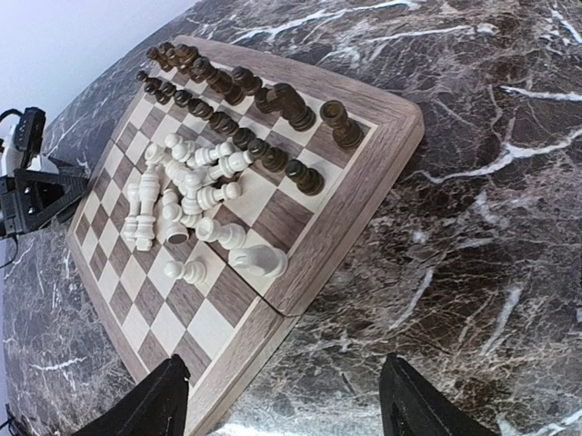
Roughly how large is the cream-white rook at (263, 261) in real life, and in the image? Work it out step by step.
Actual span ≈ 3.2 cm
Endpoints: (228, 261), (287, 261)
Span in the image = 287 - 228 = 59 px
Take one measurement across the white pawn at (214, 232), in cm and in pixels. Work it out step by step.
Actual span ≈ 3.1 cm
Endpoints: (195, 228), (245, 239)
Span in the image = √((245 - 195)² + (239 - 228)²) = 51 px
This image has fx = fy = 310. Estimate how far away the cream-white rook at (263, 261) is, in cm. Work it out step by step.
Distance from the camera = focal length × actual span / span in the image = 310 × 3.2 / 59 = 16.8 cm
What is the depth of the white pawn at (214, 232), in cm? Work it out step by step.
Distance from the camera = focal length × actual span / span in the image = 310 × 3.1 / 51 = 18.8 cm
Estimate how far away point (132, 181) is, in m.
0.269
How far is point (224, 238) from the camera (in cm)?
18.0
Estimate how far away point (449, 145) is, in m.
0.170
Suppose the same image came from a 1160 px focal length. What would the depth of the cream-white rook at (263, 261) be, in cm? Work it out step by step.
Distance from the camera = focal length × actual span / span in the image = 1160 × 3.2 / 59 = 62.9 cm
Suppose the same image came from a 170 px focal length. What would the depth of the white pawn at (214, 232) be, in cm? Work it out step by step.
Distance from the camera = focal length × actual span / span in the image = 170 × 3.1 / 51 = 10.3 cm
